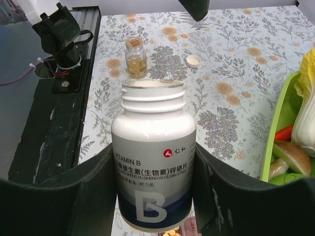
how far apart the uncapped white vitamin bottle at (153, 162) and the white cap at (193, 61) About 484 mm apart.
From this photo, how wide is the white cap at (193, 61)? Something like 40 mm.
